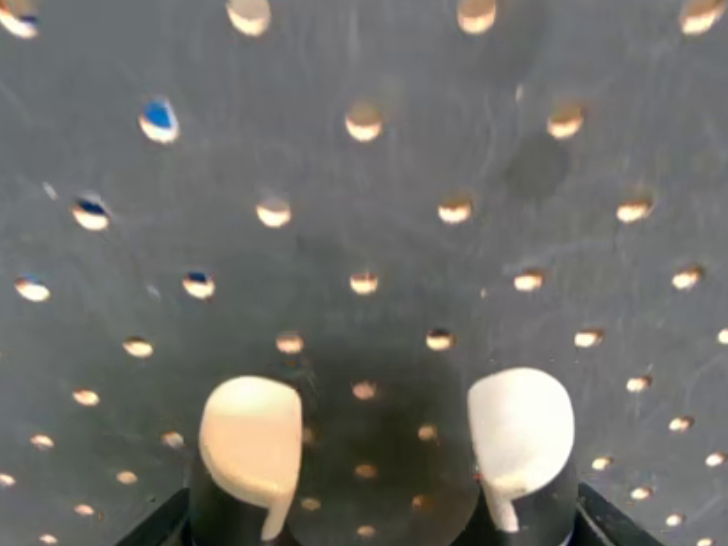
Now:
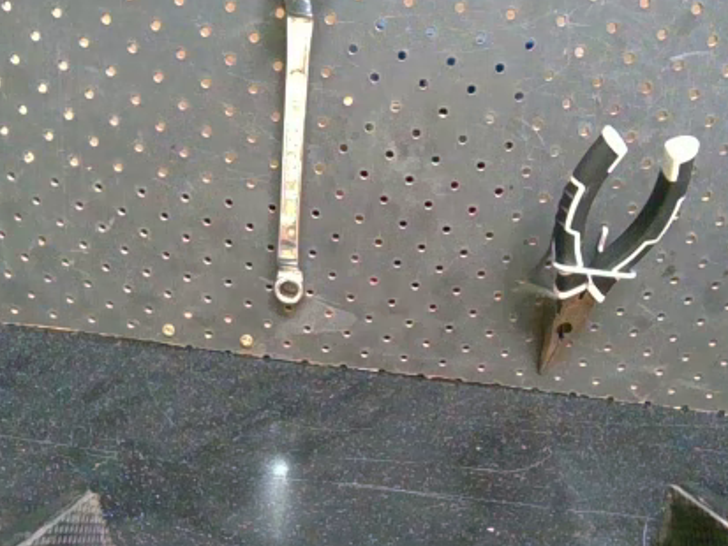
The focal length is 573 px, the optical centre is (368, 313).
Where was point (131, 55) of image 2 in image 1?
out of view
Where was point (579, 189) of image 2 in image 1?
out of view
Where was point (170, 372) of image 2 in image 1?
out of view
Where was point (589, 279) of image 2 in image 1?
out of view
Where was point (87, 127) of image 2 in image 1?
out of view
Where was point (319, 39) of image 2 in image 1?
out of view
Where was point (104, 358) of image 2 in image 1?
out of view
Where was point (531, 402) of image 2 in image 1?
out of view
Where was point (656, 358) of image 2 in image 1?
out of view
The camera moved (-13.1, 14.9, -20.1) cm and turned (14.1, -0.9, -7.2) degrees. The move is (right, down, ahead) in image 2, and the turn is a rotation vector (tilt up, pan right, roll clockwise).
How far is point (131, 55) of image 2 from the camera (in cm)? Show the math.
Same point in image 1: out of view, so can't triangulate
Estimated depth ≈ 30.5 cm
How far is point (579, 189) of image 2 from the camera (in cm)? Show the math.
Same point in image 1: out of view, so can't triangulate
Estimated depth ≈ 28.0 cm
